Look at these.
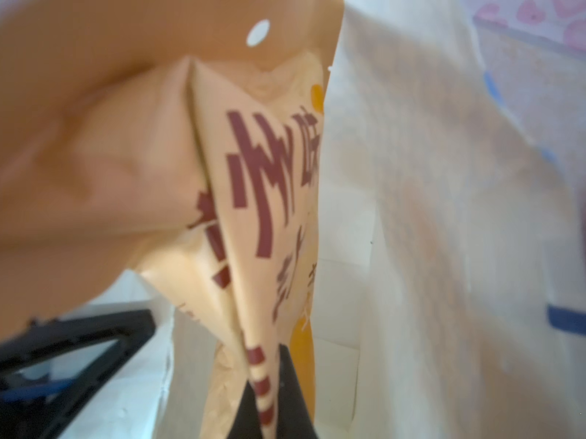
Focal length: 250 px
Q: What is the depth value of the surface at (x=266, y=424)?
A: 60 mm
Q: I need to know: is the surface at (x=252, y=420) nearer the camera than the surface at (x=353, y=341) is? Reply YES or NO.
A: YES
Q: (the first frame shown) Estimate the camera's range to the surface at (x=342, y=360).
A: 322 mm
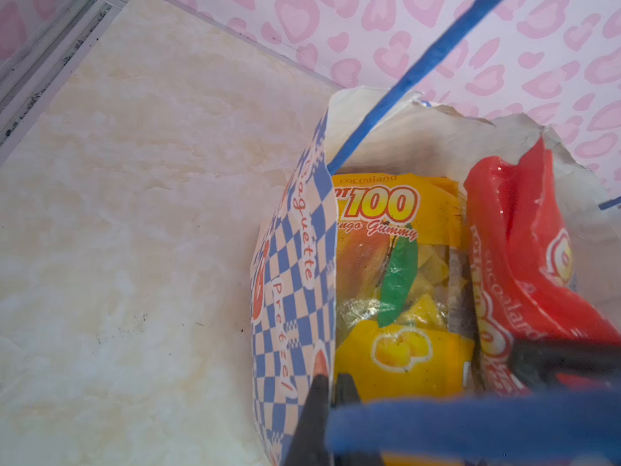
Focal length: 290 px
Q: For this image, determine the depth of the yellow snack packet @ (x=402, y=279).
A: 179 mm
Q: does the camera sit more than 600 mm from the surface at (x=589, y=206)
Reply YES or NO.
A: NO
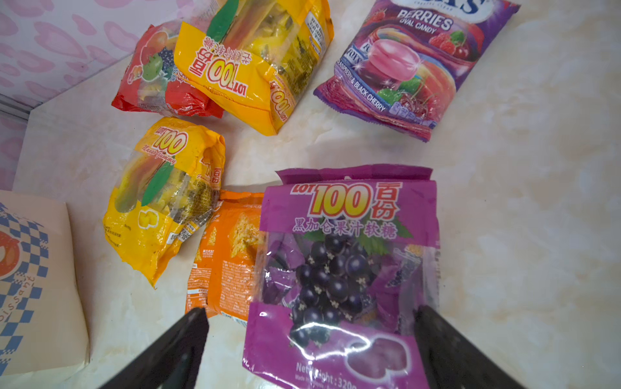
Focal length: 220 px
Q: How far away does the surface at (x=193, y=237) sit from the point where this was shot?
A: 289 mm
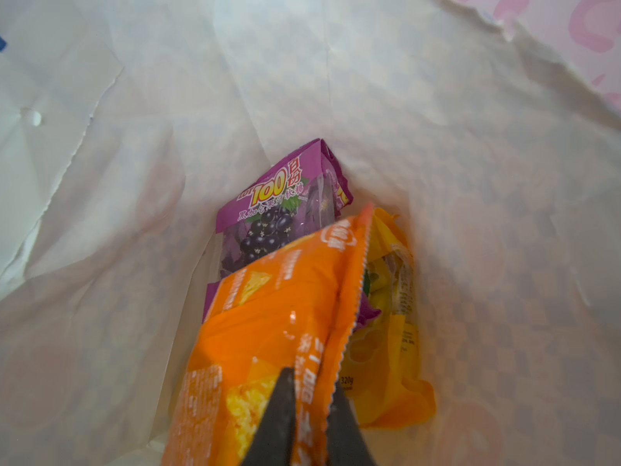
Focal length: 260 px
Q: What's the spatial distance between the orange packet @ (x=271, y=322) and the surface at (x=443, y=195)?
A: 138 mm
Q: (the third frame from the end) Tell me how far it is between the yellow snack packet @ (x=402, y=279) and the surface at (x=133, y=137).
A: 357 mm
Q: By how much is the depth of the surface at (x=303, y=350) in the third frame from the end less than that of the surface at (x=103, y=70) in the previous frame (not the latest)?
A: 342 mm
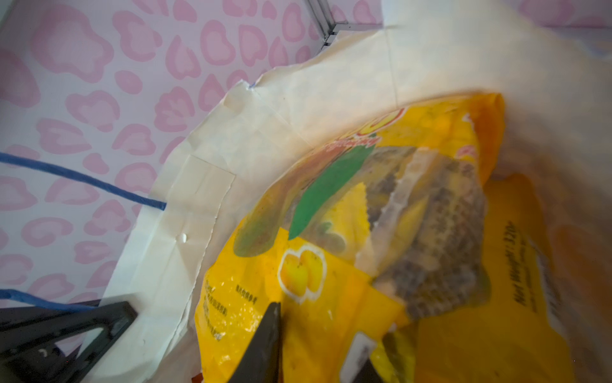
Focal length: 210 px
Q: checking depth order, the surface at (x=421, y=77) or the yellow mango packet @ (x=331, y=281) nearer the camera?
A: the yellow mango packet @ (x=331, y=281)
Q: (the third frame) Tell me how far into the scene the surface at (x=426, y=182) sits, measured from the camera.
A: 133 mm
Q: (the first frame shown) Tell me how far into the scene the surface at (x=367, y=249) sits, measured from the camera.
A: 347 mm
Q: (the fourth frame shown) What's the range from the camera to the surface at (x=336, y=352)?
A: 86 mm
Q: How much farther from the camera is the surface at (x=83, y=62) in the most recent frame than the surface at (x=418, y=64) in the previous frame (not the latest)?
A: 208 mm
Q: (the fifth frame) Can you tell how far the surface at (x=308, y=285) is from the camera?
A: 78 mm
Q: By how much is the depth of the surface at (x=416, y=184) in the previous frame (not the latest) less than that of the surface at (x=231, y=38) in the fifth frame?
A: 237 mm
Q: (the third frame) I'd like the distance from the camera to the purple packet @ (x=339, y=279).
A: 130 mm
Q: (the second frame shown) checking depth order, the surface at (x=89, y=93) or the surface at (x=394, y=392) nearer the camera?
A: the surface at (x=394, y=392)
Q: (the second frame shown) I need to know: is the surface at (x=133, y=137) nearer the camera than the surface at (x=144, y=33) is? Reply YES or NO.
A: YES
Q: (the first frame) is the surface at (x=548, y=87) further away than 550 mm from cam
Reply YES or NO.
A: NO
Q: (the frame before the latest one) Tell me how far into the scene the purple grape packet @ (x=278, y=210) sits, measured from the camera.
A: 222 mm
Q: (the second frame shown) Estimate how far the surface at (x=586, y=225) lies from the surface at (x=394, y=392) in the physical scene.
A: 220 mm
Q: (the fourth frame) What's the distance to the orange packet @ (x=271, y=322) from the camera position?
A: 105 mm
